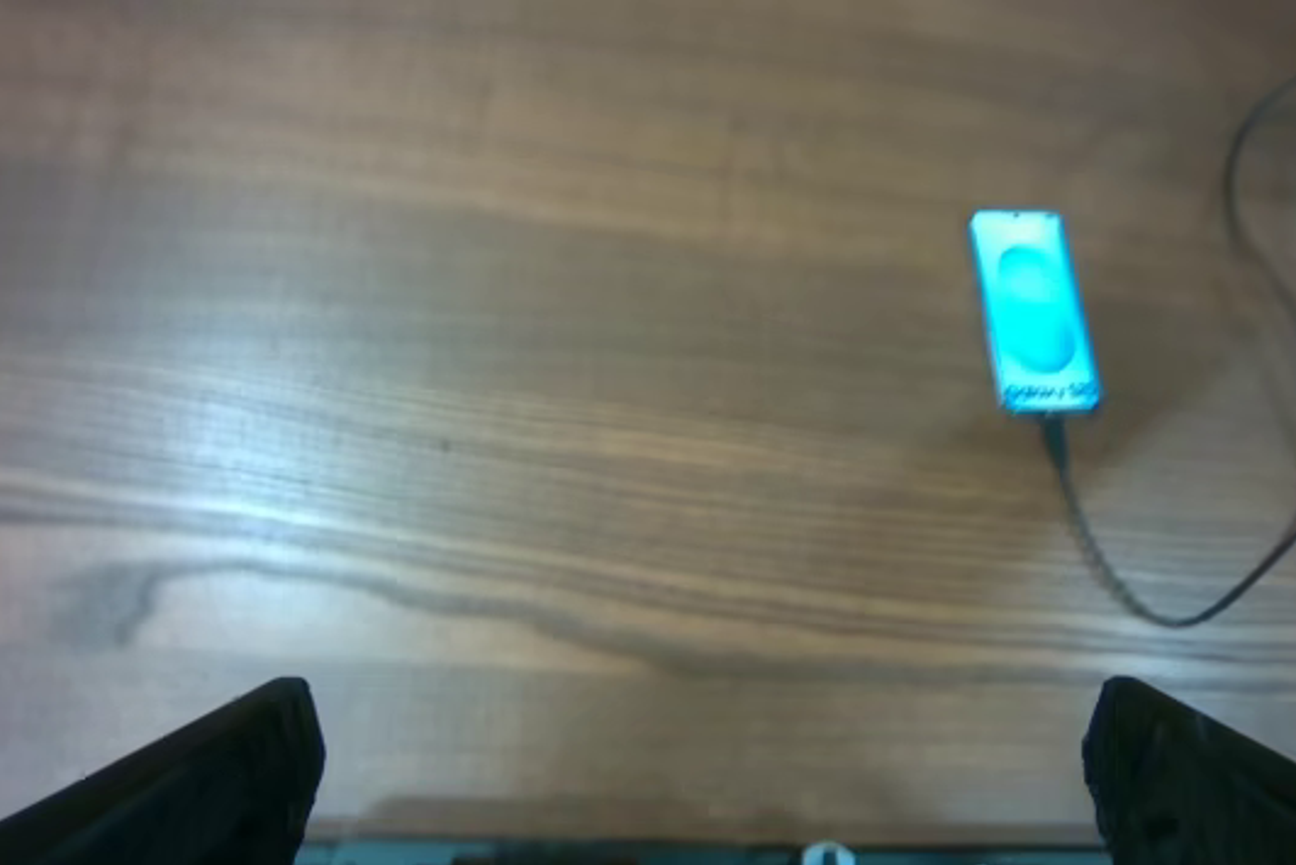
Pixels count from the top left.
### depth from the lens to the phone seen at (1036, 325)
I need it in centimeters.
52.6

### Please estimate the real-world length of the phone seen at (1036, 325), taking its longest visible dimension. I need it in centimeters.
14.8

